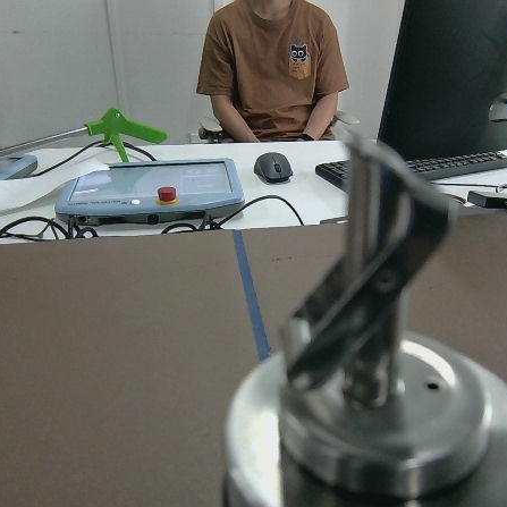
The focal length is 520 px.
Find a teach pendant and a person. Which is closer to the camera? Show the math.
Teach pendant: at (153, 193), depth ≈ 88.2 cm
Person: at (273, 68), depth ≈ 185.2 cm
Comparison: 88.2 < 185.2
Answer: teach pendant
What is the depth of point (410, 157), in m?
0.735
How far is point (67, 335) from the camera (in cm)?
42.2
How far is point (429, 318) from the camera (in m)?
0.466
